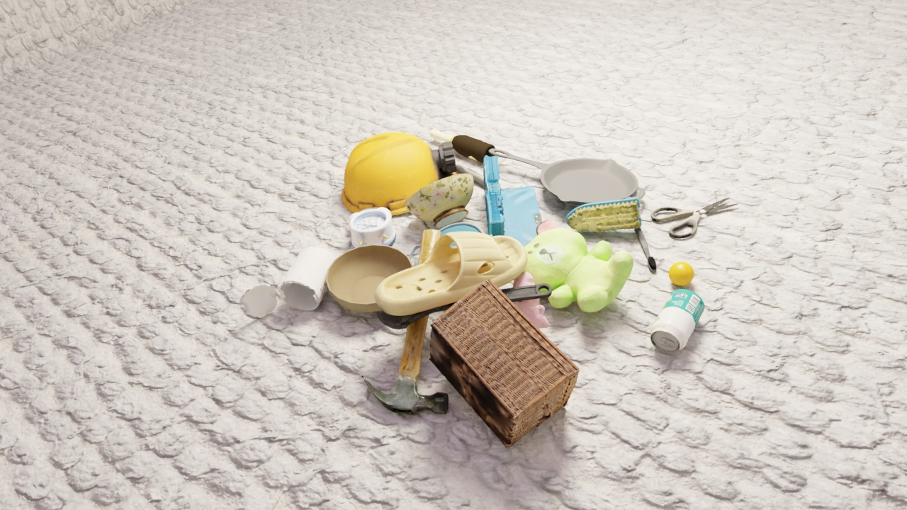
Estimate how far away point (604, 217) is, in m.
1.188
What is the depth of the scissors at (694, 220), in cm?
121.3
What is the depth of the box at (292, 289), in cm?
115.0
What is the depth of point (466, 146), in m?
1.471
